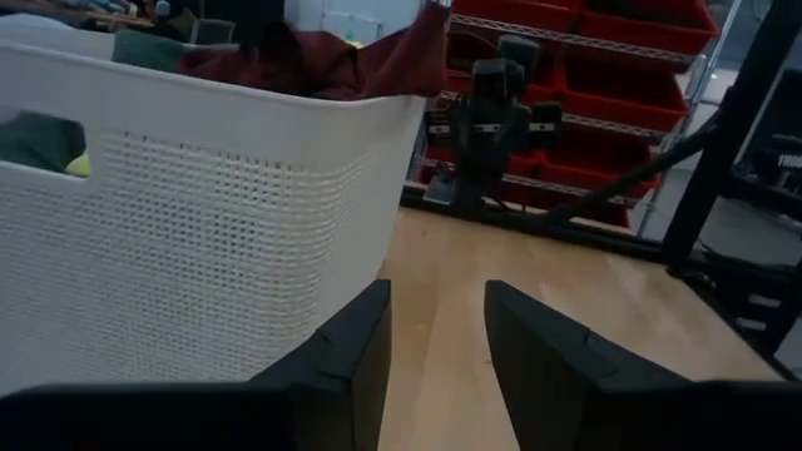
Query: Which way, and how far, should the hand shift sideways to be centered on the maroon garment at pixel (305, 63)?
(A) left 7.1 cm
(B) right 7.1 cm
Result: (A)
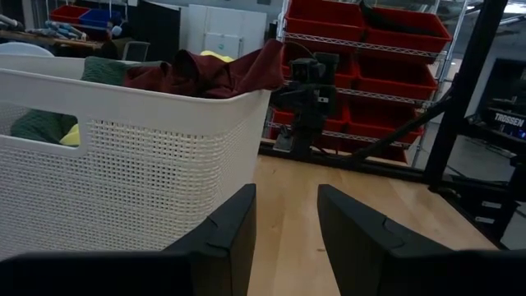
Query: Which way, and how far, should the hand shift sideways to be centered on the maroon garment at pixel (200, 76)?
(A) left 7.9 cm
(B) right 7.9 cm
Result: (A)
